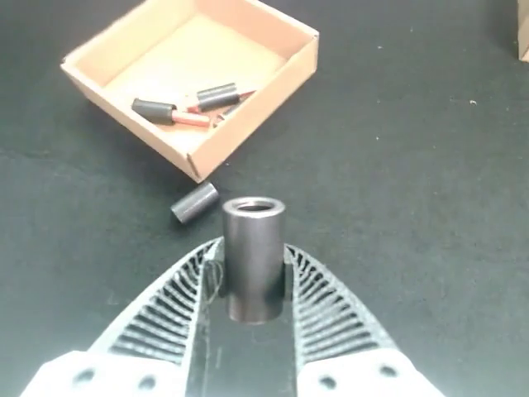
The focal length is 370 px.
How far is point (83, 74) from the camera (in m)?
0.336
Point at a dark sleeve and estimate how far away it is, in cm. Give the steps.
Location: (253, 236)
Endpoints: (253, 197), (253, 323)
Size in pixels = 323 - 197 = 126 px
Real size: about 4.0 cm
Depth = focal length * real size / size in pixels = 370 * 4.0 / 126 = 11.7 cm
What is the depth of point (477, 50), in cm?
35.6
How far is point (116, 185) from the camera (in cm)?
31.7
